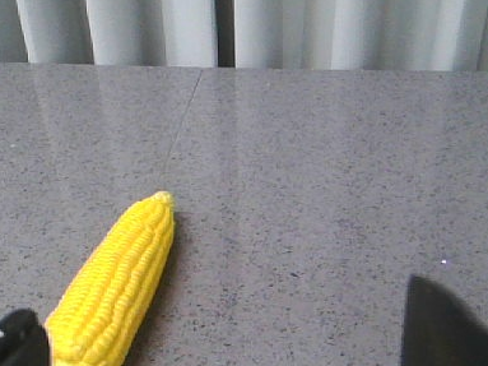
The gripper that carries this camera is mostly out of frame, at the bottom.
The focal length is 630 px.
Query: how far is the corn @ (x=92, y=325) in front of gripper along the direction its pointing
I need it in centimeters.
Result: 19.5 centimeters.
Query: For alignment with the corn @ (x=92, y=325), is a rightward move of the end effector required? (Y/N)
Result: N.
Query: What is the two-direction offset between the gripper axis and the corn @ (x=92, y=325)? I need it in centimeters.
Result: Left: 7.3 centimeters, down: 12.5 centimeters.
